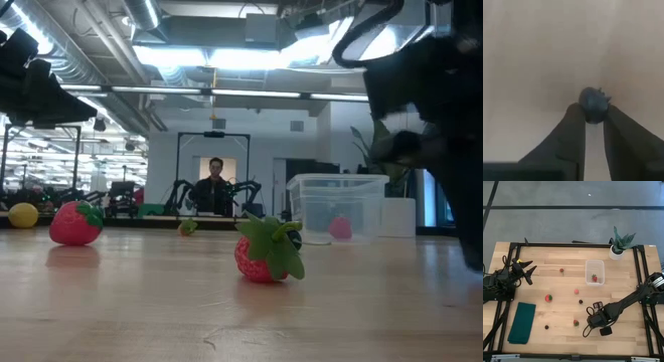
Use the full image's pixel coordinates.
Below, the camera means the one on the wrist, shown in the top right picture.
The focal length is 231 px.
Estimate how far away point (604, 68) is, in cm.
11.4
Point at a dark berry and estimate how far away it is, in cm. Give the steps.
Pixel: (595, 102)
Edges: (592, 123), (595, 88)
Apparent span = sqrt((595 - 592)**2 + (123 - 88)**2) = 35 px
Real span ~ 1.7 cm
Distance = focal length * real span / apparent span = 231 * 1.7 / 35 = 11.2 cm
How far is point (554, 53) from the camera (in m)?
0.111
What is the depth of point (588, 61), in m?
0.113
